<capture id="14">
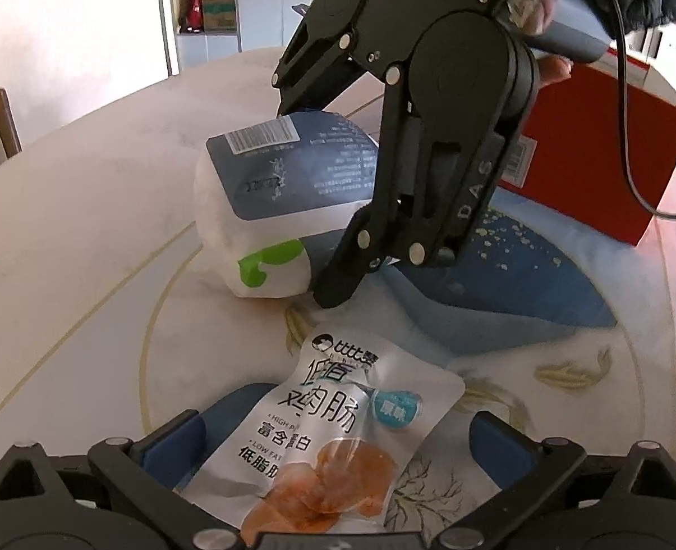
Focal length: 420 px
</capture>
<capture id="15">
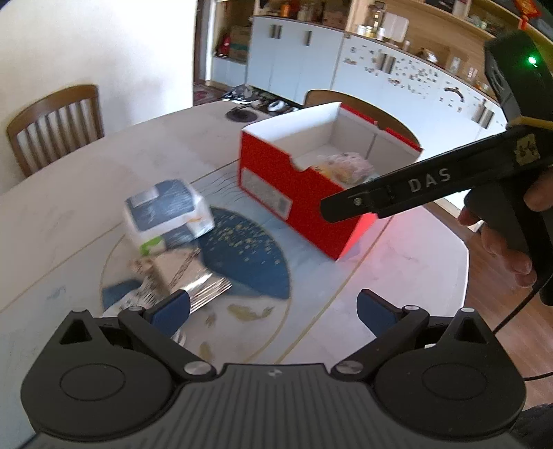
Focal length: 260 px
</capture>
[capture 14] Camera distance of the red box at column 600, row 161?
It's about 22.6 cm away.
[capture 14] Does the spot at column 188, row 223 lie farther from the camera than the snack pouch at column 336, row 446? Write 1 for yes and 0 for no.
1
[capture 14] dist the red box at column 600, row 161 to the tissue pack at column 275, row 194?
Close to 21.1 cm.
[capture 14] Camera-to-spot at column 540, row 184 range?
Depth: 26.2 cm.
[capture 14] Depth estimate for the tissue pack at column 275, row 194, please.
Close to 16.4 cm.
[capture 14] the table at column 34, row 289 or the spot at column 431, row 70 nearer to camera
It looks like the spot at column 431, row 70 is nearer.
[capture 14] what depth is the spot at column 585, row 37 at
That's 14.9 cm.
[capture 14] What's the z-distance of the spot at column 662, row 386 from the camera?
Somewhere near 16.2 cm.
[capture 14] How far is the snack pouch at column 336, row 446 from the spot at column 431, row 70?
The distance is about 12.7 cm.
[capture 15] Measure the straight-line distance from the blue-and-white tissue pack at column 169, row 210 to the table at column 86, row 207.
Best guess: 18.7 cm.
